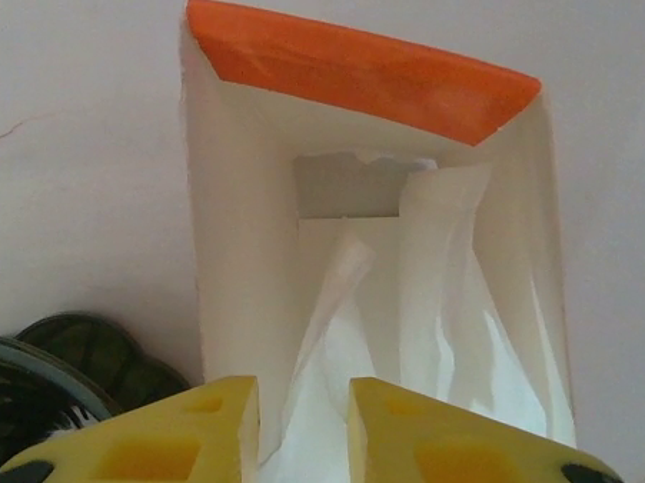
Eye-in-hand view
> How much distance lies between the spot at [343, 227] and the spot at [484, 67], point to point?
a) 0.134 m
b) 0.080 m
a
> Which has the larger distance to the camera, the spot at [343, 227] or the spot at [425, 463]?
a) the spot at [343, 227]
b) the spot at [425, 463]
a
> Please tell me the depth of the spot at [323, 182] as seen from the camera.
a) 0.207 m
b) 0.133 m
a
